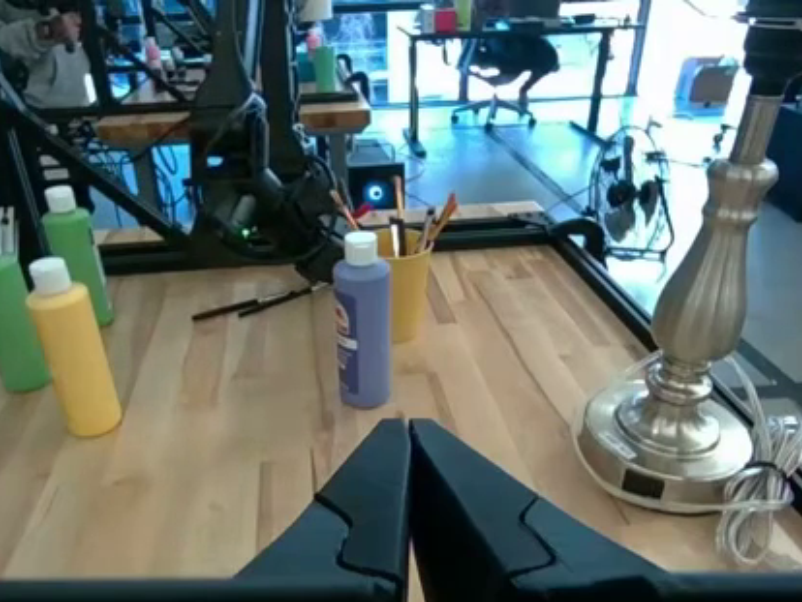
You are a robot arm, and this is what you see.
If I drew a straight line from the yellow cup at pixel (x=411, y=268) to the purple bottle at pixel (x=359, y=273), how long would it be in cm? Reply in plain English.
Straight-line distance, the yellow cup at pixel (x=411, y=268) to the purple bottle at pixel (x=359, y=273): 12.6 cm.
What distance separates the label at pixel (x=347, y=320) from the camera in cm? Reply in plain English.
Seen from the camera, the label at pixel (x=347, y=320) lies at a depth of 55.2 cm.
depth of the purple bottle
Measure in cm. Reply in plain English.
The distance from the camera to the purple bottle comes out to 52.8 cm.
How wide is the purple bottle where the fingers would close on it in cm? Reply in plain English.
The purple bottle is approximately 4.6 cm in width.
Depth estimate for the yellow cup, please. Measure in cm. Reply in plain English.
In this image, the depth of the yellow cup is roughly 64.1 cm.
